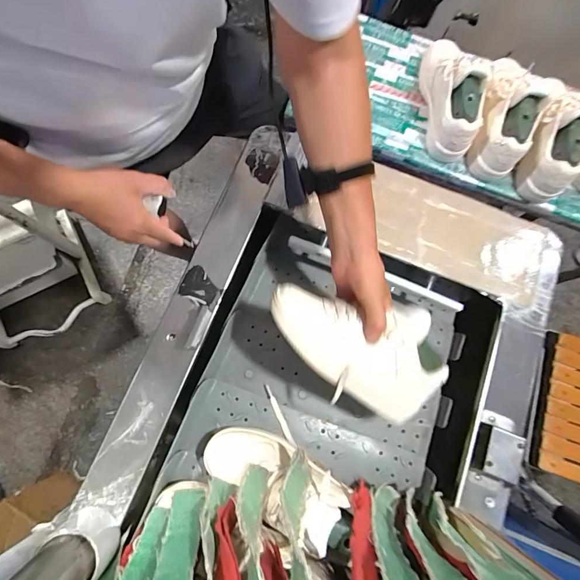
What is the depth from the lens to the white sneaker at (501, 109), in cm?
73.2
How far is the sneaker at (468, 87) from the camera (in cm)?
74.0
